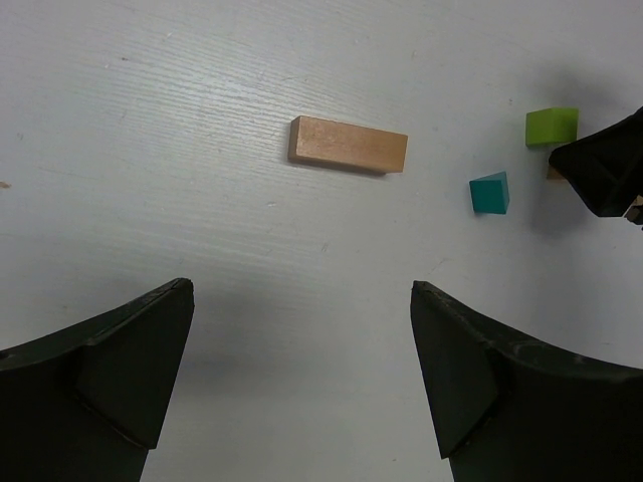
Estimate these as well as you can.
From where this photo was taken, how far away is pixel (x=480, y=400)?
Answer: 8.5 centimetres
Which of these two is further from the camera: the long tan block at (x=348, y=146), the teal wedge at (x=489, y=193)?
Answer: The teal wedge
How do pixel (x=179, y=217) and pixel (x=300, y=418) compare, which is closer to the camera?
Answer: Pixel (x=179, y=217)
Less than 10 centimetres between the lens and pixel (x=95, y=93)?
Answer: No
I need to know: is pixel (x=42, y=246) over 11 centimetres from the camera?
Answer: Yes
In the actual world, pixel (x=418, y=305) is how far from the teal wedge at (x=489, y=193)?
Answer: 19.5 centimetres
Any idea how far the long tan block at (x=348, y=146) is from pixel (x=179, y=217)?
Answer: 11.8 centimetres
